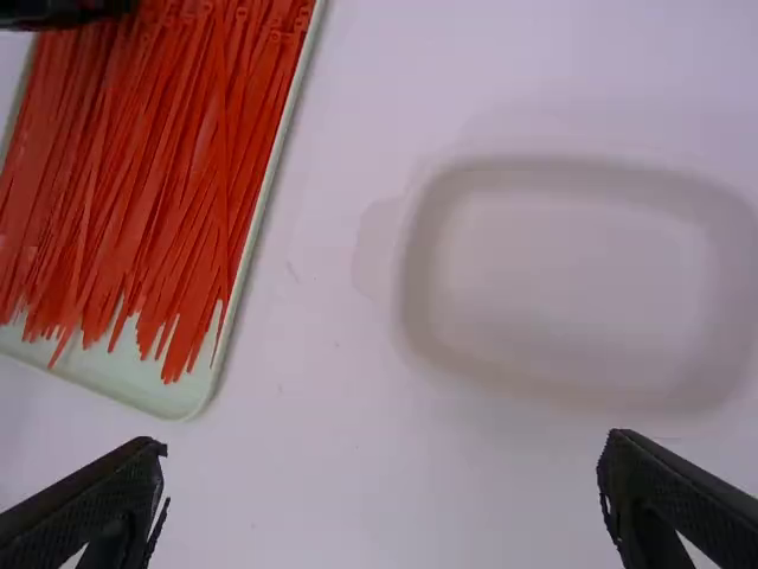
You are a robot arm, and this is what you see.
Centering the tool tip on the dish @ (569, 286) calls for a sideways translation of 112 millimeters right.
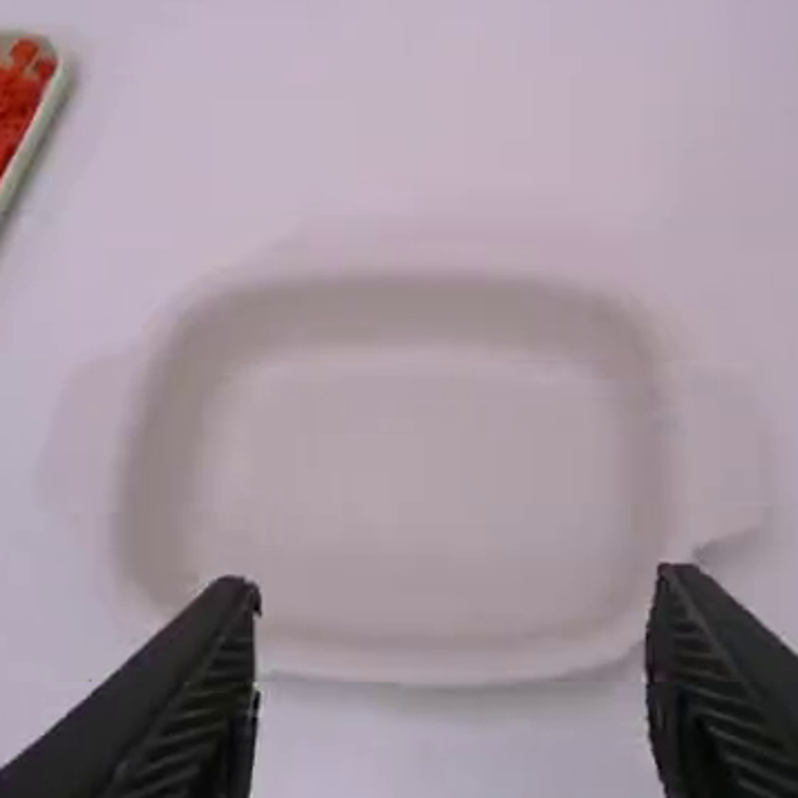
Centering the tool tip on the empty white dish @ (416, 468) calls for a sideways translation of 15 millimeters left.
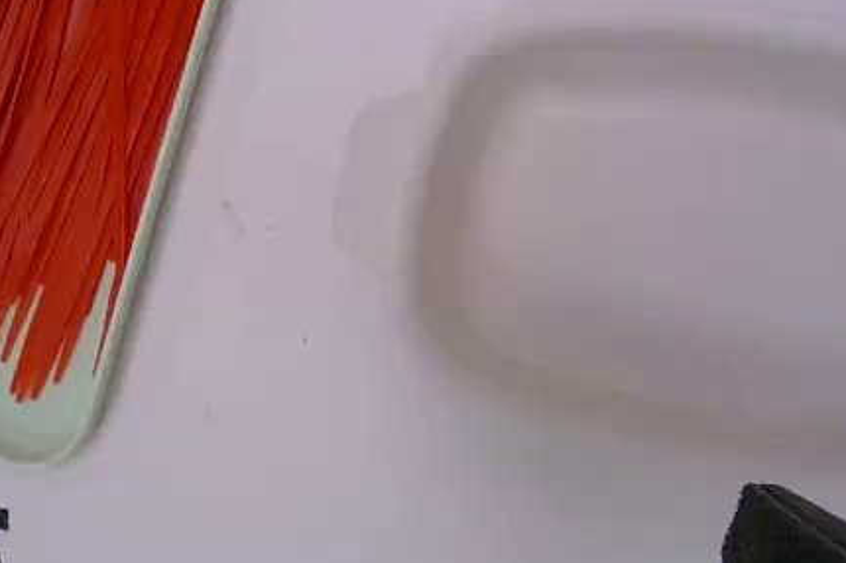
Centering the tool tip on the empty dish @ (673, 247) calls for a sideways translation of 110 millimeters right.
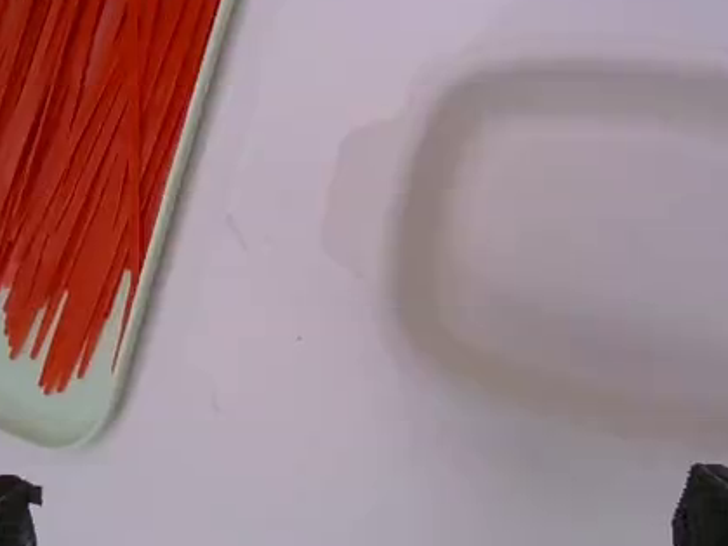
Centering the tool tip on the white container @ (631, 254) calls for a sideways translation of 111 millimeters right.
